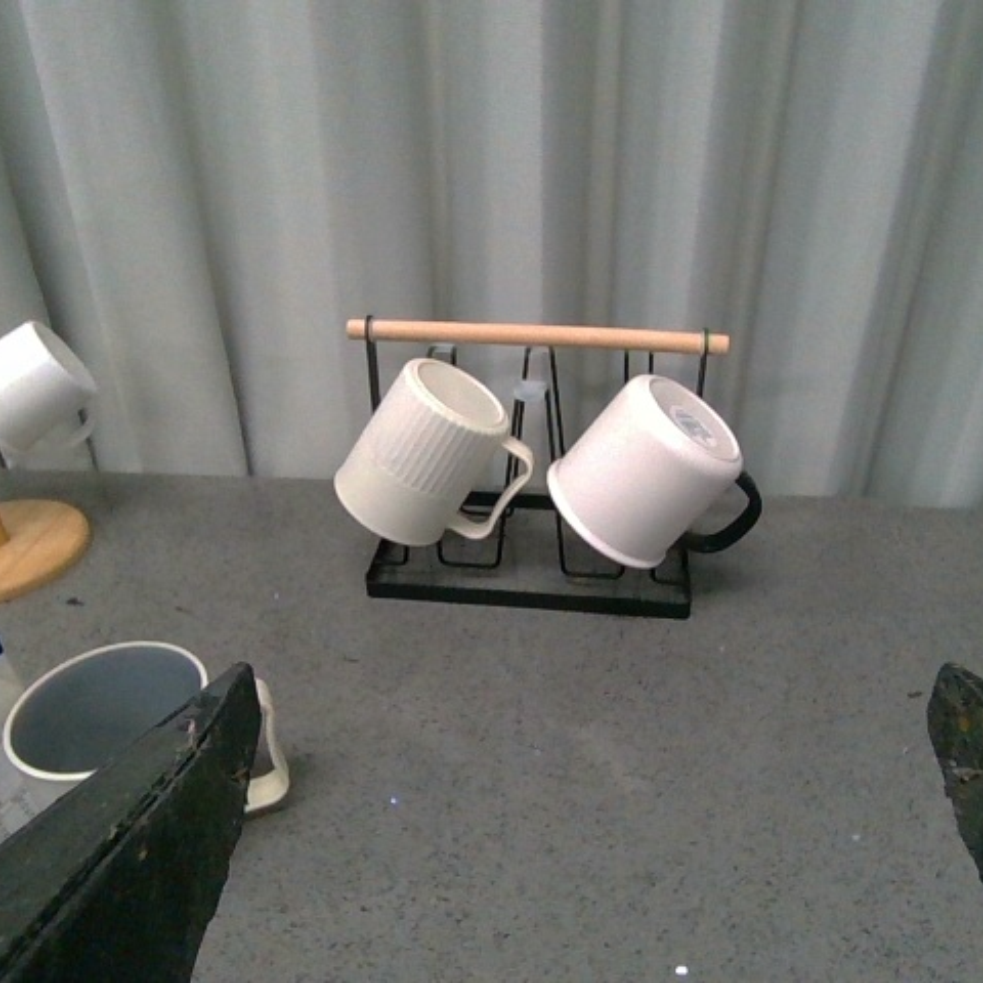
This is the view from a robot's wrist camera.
The forward distance from the fingertips along the gripper's pointing direction to the mug @ (658, 455) is thirty-four centimetres.
I need to move sideways to line up with the mug @ (658, 455), and the move is seven centimetres right.
